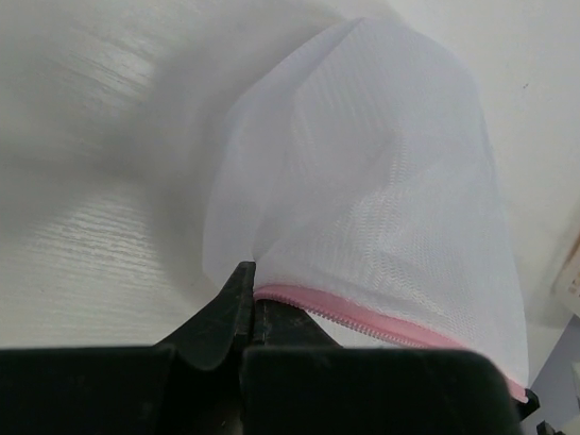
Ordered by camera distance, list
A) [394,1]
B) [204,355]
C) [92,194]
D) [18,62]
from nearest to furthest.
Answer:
[204,355]
[18,62]
[92,194]
[394,1]

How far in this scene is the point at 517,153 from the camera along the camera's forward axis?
0.348 meters

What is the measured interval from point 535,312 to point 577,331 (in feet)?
0.658

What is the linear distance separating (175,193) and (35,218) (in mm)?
55

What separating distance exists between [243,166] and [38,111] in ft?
0.262

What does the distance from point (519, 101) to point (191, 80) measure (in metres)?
0.264

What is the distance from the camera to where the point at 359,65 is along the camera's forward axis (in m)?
0.192

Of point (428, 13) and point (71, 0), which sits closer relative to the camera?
point (71, 0)

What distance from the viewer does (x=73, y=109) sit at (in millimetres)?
145

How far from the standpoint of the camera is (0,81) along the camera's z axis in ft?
0.426

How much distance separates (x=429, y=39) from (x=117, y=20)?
170 millimetres

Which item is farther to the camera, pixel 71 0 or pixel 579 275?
pixel 579 275

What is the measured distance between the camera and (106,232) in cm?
16.8

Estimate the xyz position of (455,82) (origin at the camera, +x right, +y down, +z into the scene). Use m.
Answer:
(0.098, -0.080, 0.249)

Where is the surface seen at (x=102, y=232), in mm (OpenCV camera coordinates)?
(-77, 6, 167)

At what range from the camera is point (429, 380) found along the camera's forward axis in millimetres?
32

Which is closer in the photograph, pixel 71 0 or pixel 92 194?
pixel 71 0

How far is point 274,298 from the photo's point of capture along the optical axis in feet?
0.350

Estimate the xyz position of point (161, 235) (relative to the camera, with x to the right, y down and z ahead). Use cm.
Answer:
(-5.7, 0.8, 18.3)

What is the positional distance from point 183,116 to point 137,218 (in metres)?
0.047

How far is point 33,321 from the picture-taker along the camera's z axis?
0.535 ft

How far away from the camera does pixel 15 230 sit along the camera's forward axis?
14.8 cm

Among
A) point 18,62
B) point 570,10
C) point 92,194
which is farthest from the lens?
point 570,10
